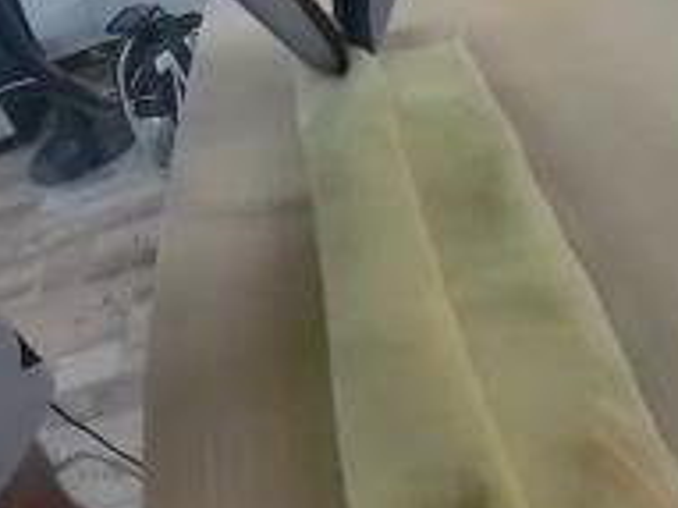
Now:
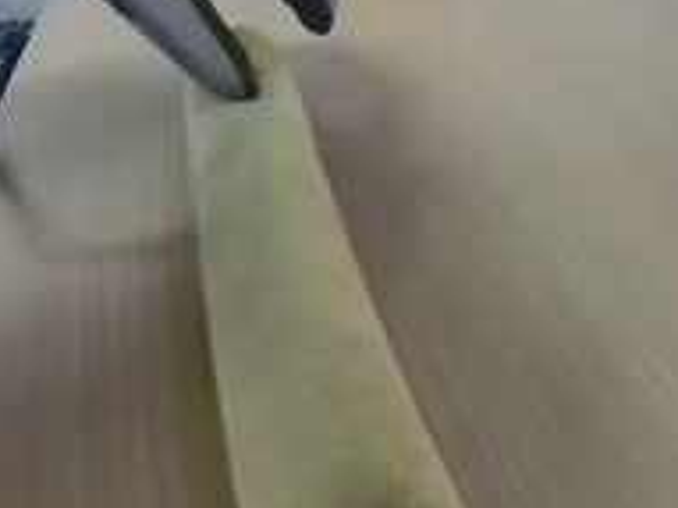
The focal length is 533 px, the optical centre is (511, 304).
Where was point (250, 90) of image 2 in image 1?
moved
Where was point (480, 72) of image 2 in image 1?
[654, 35]
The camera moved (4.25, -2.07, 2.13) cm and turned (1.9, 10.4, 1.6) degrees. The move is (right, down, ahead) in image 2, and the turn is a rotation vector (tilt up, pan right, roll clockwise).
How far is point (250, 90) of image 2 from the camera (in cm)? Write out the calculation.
Same point in image 1: it moved, so can't triangulate
Depth by eye ≈ 21.0 cm
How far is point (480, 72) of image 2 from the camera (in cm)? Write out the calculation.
Same point in image 1: (654, 35)
Lens distortion: too large to triangulate
Depth by eye ≈ 28.4 cm
